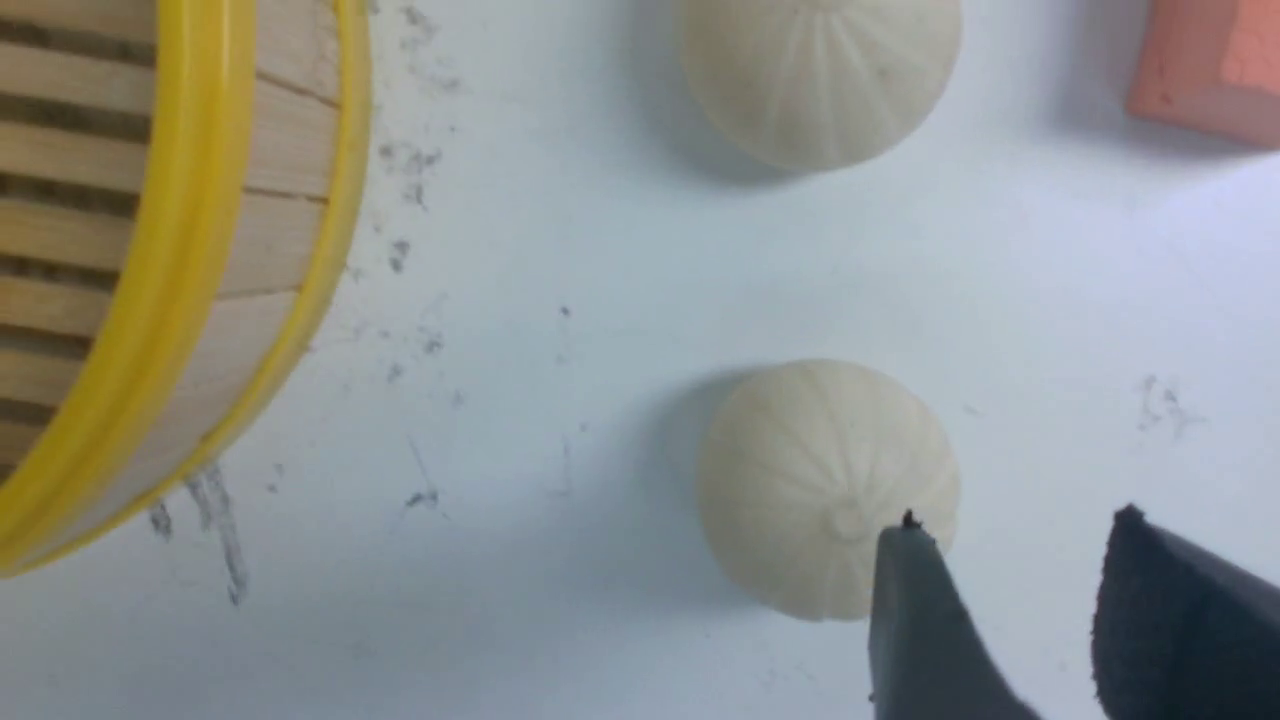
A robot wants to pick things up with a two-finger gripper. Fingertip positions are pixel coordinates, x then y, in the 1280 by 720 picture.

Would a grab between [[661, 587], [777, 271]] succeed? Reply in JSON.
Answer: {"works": false, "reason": "slips"}

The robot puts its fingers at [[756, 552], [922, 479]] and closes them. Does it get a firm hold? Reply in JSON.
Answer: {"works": false, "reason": "too_narrow"}

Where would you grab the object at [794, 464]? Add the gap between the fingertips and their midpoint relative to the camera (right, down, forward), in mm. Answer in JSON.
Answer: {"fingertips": [[652, 529], [979, 385]], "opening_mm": 73, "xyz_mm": [31, 17, 186]}

